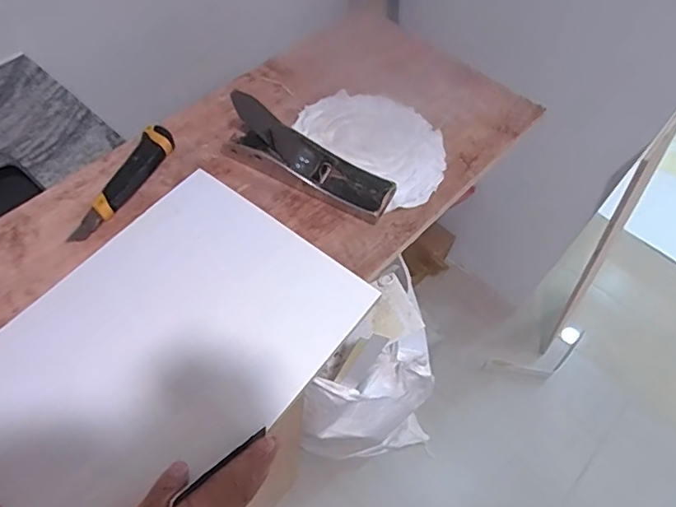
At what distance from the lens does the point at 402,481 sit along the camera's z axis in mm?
1276

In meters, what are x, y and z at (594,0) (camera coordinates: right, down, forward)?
(0.603, -0.598, 1.283)

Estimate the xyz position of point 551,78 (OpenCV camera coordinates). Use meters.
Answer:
(0.554, -0.456, 1.412)

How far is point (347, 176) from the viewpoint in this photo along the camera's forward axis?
1.950 ft

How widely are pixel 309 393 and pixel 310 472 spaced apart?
0.56 metres

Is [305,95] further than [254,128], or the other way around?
[305,95]

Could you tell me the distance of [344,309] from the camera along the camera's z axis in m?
0.51

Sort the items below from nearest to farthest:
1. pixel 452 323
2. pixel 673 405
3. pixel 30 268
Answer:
1. pixel 30 268
2. pixel 452 323
3. pixel 673 405

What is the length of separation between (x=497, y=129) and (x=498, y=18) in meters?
0.81

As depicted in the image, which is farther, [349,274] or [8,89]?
[8,89]

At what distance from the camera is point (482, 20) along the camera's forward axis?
1346mm

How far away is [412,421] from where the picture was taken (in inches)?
53.18

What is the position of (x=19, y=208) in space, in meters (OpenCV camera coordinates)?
(-0.342, -0.048, 0.562)

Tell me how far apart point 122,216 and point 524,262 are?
124.8 centimetres

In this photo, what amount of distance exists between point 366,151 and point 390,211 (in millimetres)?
86

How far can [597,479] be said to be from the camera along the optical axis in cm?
132.4

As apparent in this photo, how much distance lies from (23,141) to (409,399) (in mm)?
672

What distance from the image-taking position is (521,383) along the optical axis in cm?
143.8

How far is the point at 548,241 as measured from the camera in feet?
4.97

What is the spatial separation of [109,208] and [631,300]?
5.693 ft

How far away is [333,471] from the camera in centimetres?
123.5

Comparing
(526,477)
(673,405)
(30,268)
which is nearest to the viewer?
(30,268)

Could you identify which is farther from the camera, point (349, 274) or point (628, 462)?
point (628, 462)
